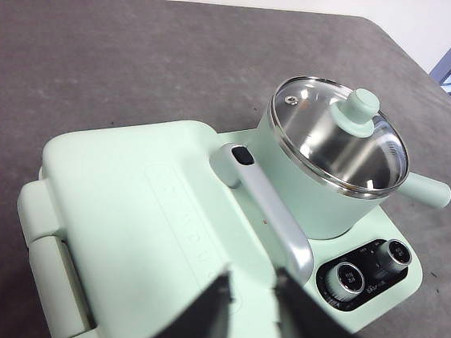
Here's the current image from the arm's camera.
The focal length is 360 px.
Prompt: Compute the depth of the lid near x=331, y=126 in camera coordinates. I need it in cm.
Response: 34.5 centimeters

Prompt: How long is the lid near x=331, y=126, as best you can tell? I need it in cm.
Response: 15.2 centimeters

